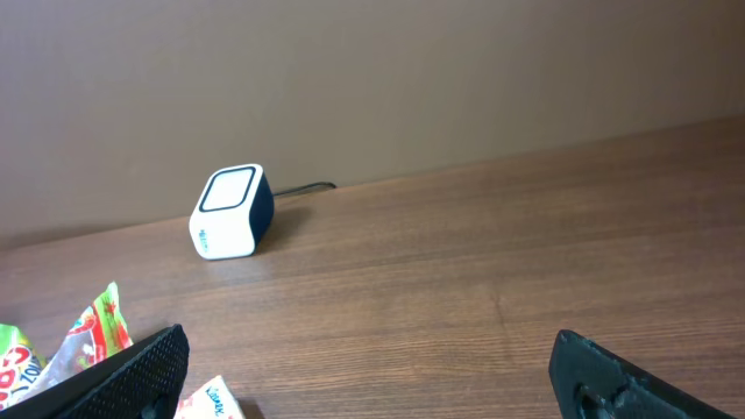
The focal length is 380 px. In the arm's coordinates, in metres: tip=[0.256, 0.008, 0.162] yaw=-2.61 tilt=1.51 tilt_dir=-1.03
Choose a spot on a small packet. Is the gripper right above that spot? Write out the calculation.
Small packet: pixel (207, 402)
Going straight down, the gripper lands: below the picture
Offset right in the picture ≈ -0.148 m
Offset up in the picture ≈ 0.102 m
Picture right, in the arm's axes = (cos(yaw), sin(yaw)) = (cos(-2.61), sin(-2.61)) = (-0.862, -0.507)
Picture up, in the arm's axes = (-sin(yaw), cos(yaw)) = (0.507, -0.862)
Move = offset right · picture right + offset up · picture up = -0.148 · (-0.862, -0.507) + 0.102 · (0.507, -0.862) = (0.179, -0.013) m
Target = tip + move = (0.256, 0.008) + (0.179, -0.013) = (0.435, -0.005) m
Distance to move = √(0.179² + (-0.013)²) = 0.179 m
Lined up (within 0.02 m)? 0.179 ≥ 0.02, so no
